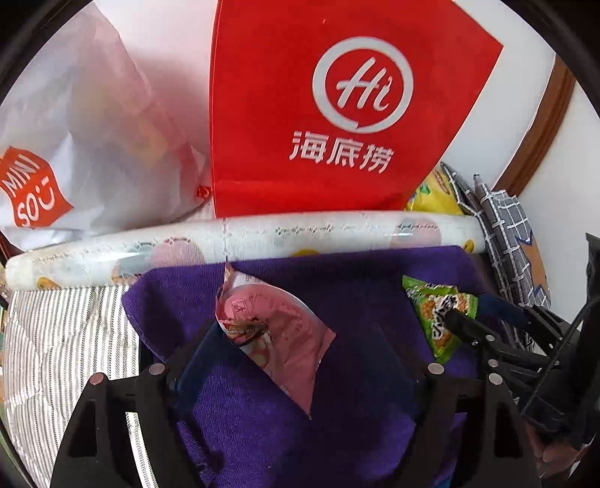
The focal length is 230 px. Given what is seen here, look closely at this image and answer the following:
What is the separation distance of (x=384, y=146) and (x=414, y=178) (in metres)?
0.063

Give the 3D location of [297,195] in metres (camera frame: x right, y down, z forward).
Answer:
(0.001, -0.062, 0.212)

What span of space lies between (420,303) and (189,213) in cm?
24.6

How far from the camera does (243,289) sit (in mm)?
136

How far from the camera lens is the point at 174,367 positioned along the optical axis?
70 mm

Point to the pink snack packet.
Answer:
(274,334)

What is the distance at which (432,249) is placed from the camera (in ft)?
0.712

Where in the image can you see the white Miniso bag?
[75,124]

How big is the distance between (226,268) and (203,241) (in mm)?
26

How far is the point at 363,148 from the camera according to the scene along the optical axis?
0.178 m

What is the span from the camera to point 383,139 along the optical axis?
0.562 ft

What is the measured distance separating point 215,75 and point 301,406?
232mm

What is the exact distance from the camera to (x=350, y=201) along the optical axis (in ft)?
0.747

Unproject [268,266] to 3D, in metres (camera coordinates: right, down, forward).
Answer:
(-0.020, 0.004, 0.167)

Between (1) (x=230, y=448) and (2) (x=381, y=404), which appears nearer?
(1) (x=230, y=448)

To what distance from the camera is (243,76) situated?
4.47 inches

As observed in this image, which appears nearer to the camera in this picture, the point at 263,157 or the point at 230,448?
the point at 230,448

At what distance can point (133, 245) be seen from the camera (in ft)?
0.458

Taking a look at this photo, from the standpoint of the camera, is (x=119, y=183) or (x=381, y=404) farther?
(x=381, y=404)
